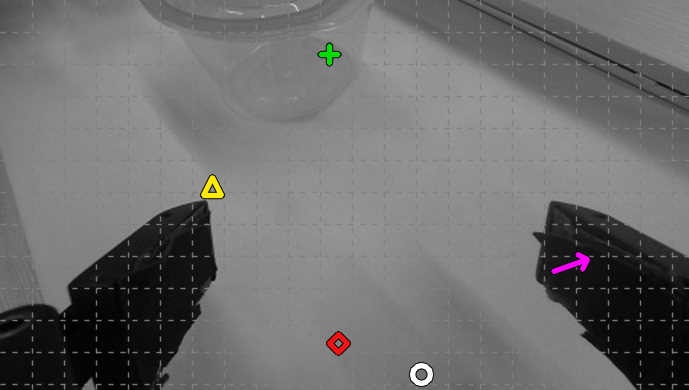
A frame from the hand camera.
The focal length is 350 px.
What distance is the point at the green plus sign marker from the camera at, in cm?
Approximately 20.9 centimetres.
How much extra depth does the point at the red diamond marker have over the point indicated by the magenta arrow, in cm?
Approximately 4.9 centimetres.
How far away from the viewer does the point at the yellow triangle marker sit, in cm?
Approximately 16.3 centimetres.
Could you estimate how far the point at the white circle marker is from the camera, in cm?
Approximately 11.6 centimetres.
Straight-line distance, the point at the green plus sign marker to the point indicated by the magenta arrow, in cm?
Approximately 17.6 centimetres.
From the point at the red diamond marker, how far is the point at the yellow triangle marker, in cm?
Approximately 9.0 centimetres.
